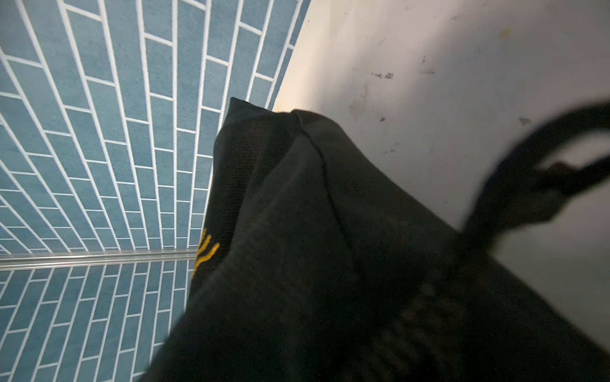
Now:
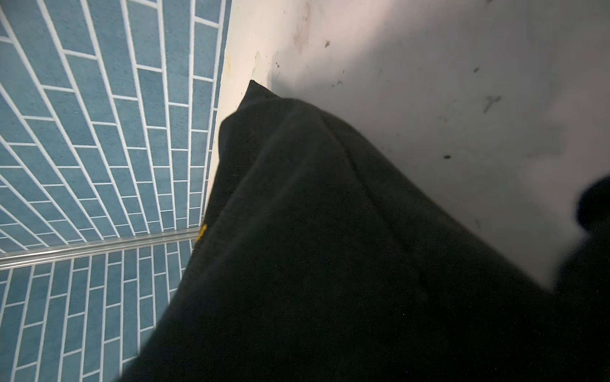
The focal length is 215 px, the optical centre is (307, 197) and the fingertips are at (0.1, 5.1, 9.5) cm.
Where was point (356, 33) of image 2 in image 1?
[411, 117]
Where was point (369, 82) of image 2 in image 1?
[420, 156]
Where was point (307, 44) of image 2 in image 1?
[362, 115]
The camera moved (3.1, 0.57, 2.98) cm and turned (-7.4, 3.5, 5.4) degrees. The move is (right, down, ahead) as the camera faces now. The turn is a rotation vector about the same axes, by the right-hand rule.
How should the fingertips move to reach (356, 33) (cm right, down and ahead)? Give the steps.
In image 1: (411, 117)
Lens distortion: small, but non-square pixels can throw off triangulation
Depth by eye ~ 11.9 cm
Right of the camera ~ 2.7 cm
Down from the camera ~ -8.5 cm
From the fingertips = (right, down, depth) - fingertips = (2.7, -8.5, 11.9) - (0.1, 5.1, 9.5) = (2.6, -13.6, 2.4) cm
Would closing now pinch that exact spot? no
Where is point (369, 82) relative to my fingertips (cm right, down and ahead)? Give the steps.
In image 1: (420, 156)
Lens distortion: small, but non-square pixels can throw off triangulation
Depth by eye ~ 11.5 cm
Right of the camera ~ 3.3 cm
Down from the camera ~ -5.8 cm
From the fingertips = (right, down, depth) - fingertips = (3.3, -5.8, 11.5) - (0.1, 5.1, 9.5) = (3.2, -10.9, 2.0) cm
Would closing now pinch that exact spot? no
